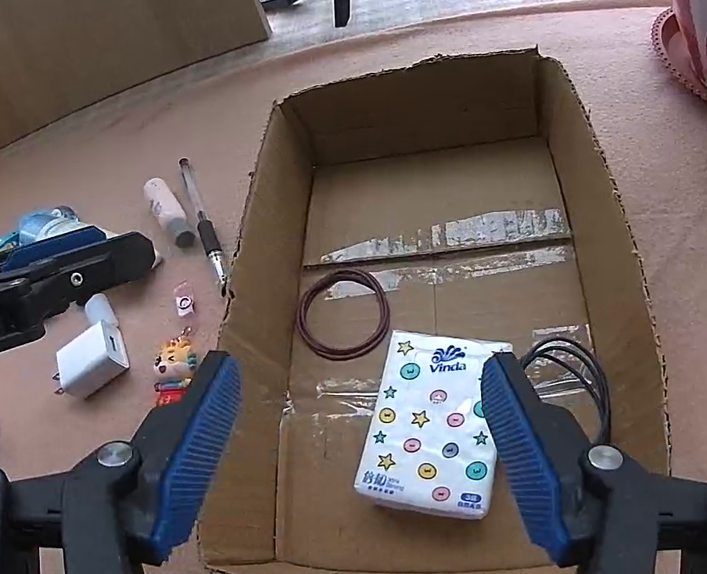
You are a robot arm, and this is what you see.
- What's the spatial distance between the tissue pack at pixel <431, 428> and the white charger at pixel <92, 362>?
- 216 millimeters or so.
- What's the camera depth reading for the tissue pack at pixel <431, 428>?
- Its depth is about 185 millimeters.
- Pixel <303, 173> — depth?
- Depth: 297 millimeters.
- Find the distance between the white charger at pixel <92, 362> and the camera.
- Somewhere near 275 millimeters.
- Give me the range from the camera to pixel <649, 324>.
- It's about 151 millimeters away.
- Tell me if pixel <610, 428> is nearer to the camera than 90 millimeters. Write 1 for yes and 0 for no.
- 0
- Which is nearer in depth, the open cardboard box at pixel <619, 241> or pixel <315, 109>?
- It's the open cardboard box at pixel <619, 241>.
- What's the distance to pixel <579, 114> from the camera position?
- It's roughly 207 millimeters from the lens.
